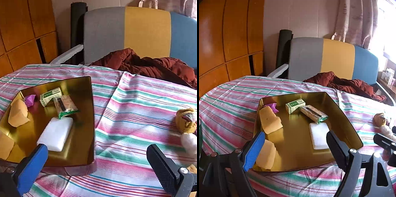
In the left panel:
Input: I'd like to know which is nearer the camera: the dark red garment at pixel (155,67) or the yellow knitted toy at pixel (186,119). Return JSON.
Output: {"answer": "yellow knitted toy"}
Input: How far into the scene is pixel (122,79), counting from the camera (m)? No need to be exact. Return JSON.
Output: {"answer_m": 0.44}
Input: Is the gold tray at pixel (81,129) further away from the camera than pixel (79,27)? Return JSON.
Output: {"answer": false}
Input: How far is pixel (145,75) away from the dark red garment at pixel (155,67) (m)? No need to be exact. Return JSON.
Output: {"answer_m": 0.07}
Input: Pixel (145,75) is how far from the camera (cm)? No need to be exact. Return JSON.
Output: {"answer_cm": 52}
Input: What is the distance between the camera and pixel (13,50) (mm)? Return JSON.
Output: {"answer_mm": 801}
